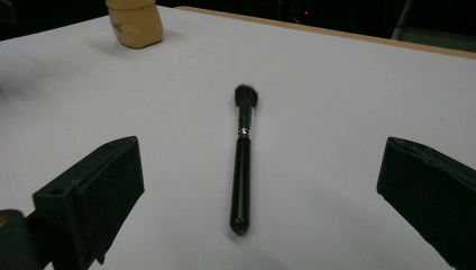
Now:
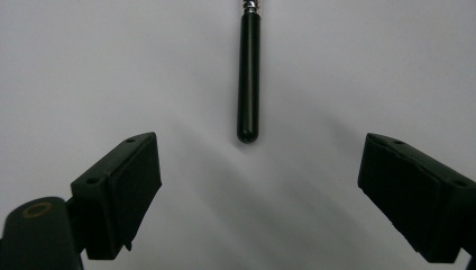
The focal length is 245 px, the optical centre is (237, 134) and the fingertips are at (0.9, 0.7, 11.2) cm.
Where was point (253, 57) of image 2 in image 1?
[244, 164]
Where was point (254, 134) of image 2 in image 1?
[245, 223]
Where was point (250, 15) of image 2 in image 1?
[243, 139]
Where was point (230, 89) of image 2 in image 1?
[225, 193]
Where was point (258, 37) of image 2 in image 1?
[249, 152]
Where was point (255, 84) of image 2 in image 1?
[246, 182]
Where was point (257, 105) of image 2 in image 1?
[248, 198]
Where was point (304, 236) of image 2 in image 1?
out of view
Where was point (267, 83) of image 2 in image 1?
[258, 186]
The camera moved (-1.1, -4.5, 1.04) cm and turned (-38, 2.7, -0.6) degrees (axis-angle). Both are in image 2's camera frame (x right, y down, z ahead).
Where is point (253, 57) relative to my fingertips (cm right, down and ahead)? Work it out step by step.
Same point in image 1: (244, 164)
Lens distortion: small
Corrected for the turn = (244, 164) rotated by (38, -2.7, 0.6) degrees = (233, -13)
Disparity in y = -13 - 57 = -70 px
Pixels from centre = -13 - 134 = -147 px
Depth = (focal length * move down - pixels from centre * move ahead) / disparity = (245 * (-4.5) - (-147) * 1.04) / (-70) = (-1102.5 - (-152.88)) / (-70) = -949.62 / (-70) = 13.6 cm
Right of the camera = (x - centre x) * depth / focal length = (253 - 237) * 13.6 / 245 = 0.9 cm
Down from the camera = (y - centre y) * depth / focal length = (57 - 134) * 13.6 / 245 = -4.3 cm
From the fingertips = (right, down, depth) - fingertips = (0.9, -4.3, 13.6) - (0.9, 0.7, 11.2) = (0.0, -5.0, 2.4) cm
If I closed now, would that point be between the fingertips? no
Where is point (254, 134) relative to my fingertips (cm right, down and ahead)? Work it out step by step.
Same point in image 1: (245, 223)
Lens distortion: small
Corrected for the turn = (245, 223) rotated by (38, -2.7, 0.6) degrees = (233, 54)
Disparity in y = 54 - 134 = -80 px
Pixels from centre = 54 - 134 = -80 px
Depth = (focal length * move down - pixels from centre * move ahead) / disparity = (245 * (-4.5) - (-80) * 1.04) / (-80) = (-1102.5 - (-83.2)) / (-80) = -1019.3 / (-80) = 12.7 cm
Right of the camera = (x - centre x) * depth / focal length = (254 - 237) * 12.7 / 245 = 0.9 cm
Down from the camera = (y - centre y) * depth / focal length = (134 - 134) * 12.7 / 245 = 0.0 cm
From the fingertips = (right, down, depth) - fingertips = (0.9, 0.0, 12.7) - (0.9, 0.7, 11.2) = (0.0, -0.7, 1.5) cm
If I closed now, would that point be between the fingertips? no
